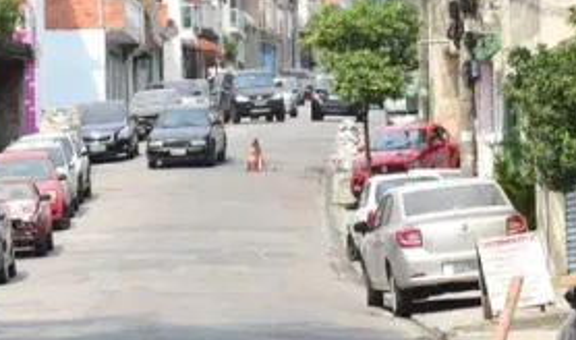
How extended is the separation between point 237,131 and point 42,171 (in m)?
31.9

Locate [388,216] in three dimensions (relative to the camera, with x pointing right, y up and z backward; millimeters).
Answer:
(1196, -554, -31259)

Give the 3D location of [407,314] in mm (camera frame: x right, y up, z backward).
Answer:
(1379, -1666, -30431)

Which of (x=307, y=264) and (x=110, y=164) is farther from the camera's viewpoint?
(x=110, y=164)

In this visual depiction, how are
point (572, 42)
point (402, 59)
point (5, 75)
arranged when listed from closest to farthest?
point (572, 42), point (402, 59), point (5, 75)

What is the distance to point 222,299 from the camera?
106 feet

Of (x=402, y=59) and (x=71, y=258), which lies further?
(x=402, y=59)

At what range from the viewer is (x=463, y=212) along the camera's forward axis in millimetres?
30258

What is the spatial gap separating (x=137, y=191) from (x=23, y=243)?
14.7 meters

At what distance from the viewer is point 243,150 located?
70.6 m

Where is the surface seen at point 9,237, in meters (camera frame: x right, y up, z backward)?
(-3.94, -0.95, -37.03)

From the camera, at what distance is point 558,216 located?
38808 millimetres

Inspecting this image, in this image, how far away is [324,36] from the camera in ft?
201

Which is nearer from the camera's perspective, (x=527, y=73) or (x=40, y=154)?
(x=527, y=73)

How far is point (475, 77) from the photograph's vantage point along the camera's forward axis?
52934mm

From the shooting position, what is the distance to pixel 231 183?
5876 cm

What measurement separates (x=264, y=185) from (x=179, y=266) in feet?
63.3

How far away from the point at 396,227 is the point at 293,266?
9065 mm

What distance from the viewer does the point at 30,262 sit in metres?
41.8

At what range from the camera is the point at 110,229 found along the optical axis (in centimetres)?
4802

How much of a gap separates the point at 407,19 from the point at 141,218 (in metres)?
13.5

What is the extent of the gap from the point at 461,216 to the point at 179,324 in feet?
12.5

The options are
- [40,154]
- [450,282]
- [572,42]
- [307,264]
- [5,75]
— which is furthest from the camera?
[5,75]
